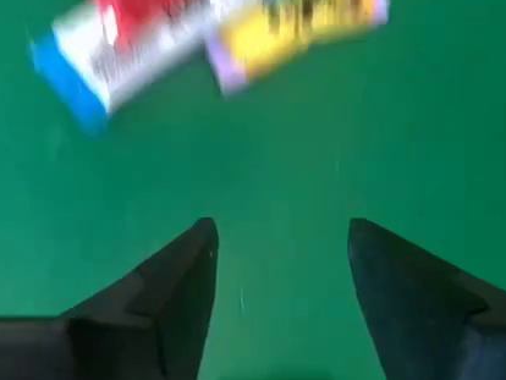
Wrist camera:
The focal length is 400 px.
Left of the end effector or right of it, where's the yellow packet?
To line up with the yellow packet, the gripper must shift right.
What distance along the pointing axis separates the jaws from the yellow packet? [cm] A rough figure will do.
Only counting the approach direction, the yellow packet is forward of the fingertip plane by 8 cm.
